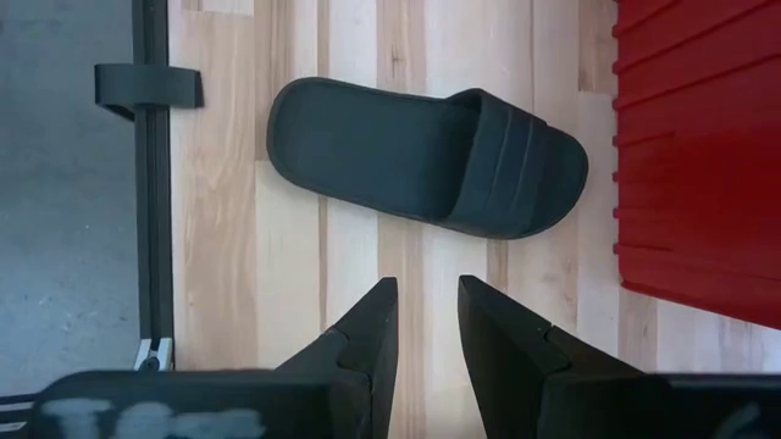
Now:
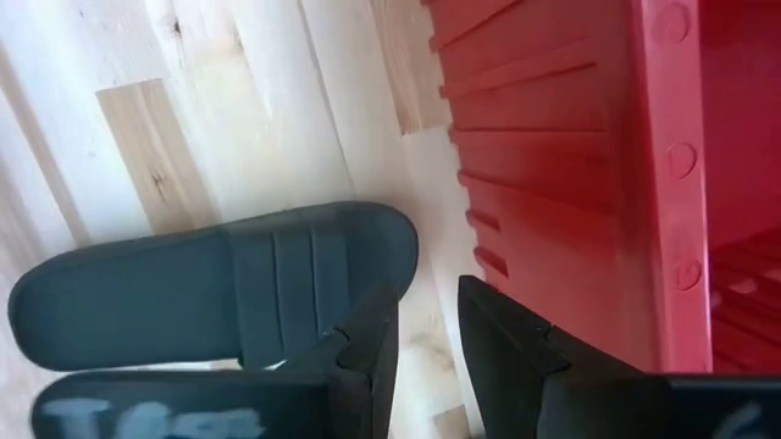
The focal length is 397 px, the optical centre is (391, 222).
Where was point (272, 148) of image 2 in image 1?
[484, 65]
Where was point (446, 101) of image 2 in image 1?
[615, 76]
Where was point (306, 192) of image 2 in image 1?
hidden
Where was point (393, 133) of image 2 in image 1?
[572, 86]
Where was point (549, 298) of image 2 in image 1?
[742, 195]
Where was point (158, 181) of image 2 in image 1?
[395, 59]
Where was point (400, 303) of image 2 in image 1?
[545, 235]
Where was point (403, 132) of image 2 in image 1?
[579, 88]
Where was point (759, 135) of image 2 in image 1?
out of view
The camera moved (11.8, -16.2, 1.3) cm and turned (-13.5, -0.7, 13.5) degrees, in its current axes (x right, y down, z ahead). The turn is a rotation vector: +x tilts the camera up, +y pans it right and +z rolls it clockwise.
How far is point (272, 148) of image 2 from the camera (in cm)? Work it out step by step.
Match in image 1: (484, 65)
Lens distortion: small
Corrected for the turn = (484, 65) rotated by (13.5, 0.7, -13.5) degrees = (446, -79)
Parallax in y = -79 − 148 = -227 px
Pixels from centre = -79 − 222 = -301 px
Depth = (focal length × move down − pixels from centre × move ahead) ÷ parallax = (397 × (-16.2) − (-301) × 1.3) ÷ (-227) = (-6431.4 − (-391.3)) ÷ (-227) = -6040.1 ÷ (-227) = 26.6 cm
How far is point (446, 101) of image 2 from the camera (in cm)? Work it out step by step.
Match in image 1: (615, 76)
Lens distortion: small
Corrected for the turn = (615, 76) rotated by (13.5, 0.7, -13.5) degrees = (596, -104)
Parallax in y = -104 − 101 = -205 px
Pixels from centre = -104 − 222 = -326 px
Depth = (focal length × move down − pixels from centre × move ahead) ÷ parallax = (397 × (-16.2) − (-326) × 1.3) ÷ (-205) = (-6431.4 − (-423.8)) ÷ (-205) = -6007.6 ÷ (-205) = 29.3 cm
